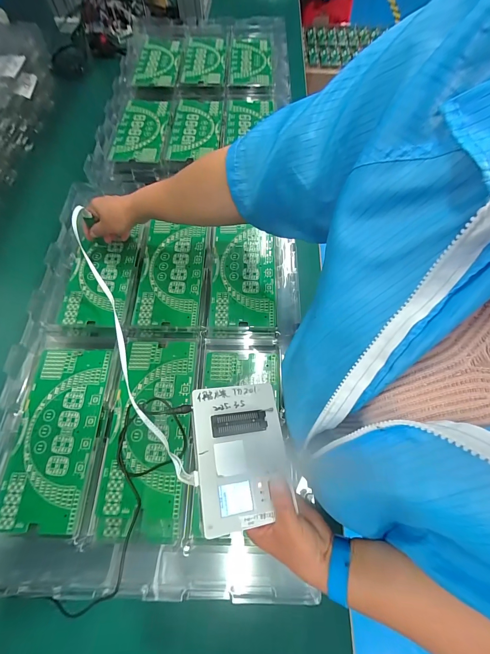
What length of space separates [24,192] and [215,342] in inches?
27.95

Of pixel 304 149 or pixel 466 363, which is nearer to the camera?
pixel 466 363

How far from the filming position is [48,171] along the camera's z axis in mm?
823

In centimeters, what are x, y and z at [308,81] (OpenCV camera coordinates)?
(32.5, -126.5, 147.4)

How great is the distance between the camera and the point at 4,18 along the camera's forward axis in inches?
34.18

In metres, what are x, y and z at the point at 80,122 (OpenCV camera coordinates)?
(-0.507, -0.630, 0.882)

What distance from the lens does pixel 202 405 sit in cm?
34.7

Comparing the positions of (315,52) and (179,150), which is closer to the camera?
(179,150)

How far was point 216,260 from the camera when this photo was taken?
0.527 m

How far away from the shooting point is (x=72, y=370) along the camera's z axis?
1.455ft

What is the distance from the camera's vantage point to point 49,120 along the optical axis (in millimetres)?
808

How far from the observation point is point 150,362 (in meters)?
0.450

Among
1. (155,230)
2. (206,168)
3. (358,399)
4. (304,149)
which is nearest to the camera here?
(358,399)

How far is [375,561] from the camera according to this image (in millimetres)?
292

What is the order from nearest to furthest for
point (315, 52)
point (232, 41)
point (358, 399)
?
point (358, 399), point (232, 41), point (315, 52)

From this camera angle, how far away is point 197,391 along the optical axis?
352mm

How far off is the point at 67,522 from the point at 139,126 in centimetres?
76.4

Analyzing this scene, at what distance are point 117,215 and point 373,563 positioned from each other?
0.545 metres

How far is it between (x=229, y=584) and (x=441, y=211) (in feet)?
1.438

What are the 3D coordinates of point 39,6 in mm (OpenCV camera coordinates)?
(-629, -982, 879)

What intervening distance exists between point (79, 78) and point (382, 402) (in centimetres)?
118.6

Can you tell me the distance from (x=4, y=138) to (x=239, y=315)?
0.745 m

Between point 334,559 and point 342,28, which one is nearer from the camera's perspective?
point 334,559
